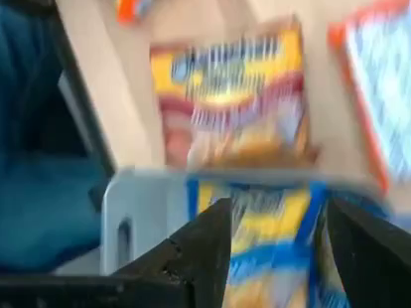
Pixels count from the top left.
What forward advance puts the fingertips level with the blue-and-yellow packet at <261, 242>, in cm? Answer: 8
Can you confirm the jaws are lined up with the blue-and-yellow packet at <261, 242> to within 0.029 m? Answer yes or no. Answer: no
